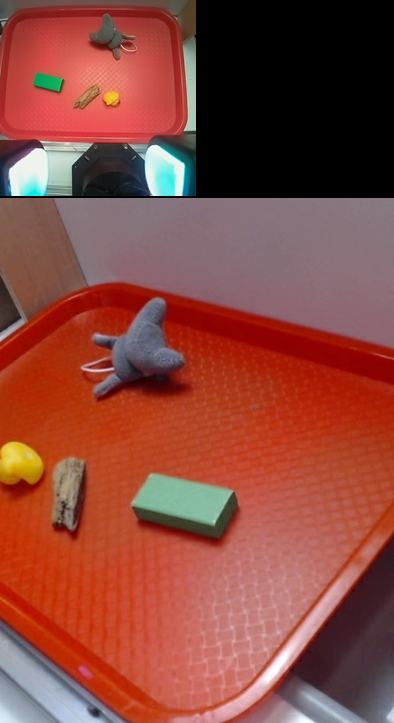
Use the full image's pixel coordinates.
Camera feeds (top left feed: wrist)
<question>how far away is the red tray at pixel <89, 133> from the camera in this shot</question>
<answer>The camera is 29.0 centimeters from the red tray at pixel <89, 133>.</answer>
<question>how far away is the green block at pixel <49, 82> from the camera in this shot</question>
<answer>The camera is 29.1 centimeters from the green block at pixel <49, 82>.</answer>
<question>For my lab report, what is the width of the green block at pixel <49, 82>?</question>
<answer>3.0 centimeters, roughly.</answer>
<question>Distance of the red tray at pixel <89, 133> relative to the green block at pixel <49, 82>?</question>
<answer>That's roughly 14.0 centimeters.</answer>
